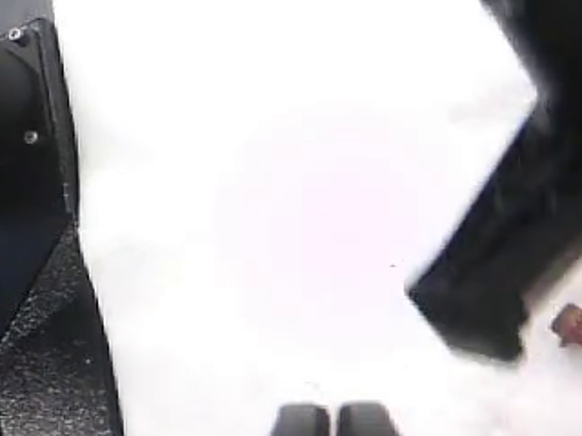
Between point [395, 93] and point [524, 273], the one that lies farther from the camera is point [395, 93].
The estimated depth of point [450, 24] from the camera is 42.8 centimeters.
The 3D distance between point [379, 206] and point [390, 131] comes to 3.7 centimeters.
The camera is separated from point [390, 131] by 42.4 centimeters.
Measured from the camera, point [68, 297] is 47.1 centimeters away.
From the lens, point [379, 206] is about 41.6 centimeters away.
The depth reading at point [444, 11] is 43.0 centimeters.
